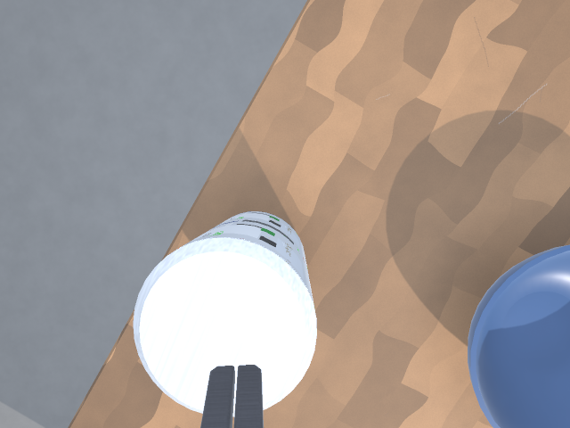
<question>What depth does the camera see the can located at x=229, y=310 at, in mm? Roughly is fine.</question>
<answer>124 mm.</answer>
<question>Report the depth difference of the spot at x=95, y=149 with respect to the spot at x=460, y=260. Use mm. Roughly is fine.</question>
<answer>624 mm.</answer>
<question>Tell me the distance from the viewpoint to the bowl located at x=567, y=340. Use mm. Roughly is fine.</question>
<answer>243 mm.</answer>
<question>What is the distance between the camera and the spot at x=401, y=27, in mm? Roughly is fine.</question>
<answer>231 mm.</answer>
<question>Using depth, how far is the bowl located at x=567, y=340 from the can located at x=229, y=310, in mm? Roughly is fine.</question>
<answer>242 mm.</answer>
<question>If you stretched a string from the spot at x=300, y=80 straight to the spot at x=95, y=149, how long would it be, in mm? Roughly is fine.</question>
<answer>793 mm.</answer>
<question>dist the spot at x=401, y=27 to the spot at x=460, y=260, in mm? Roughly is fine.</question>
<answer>156 mm.</answer>
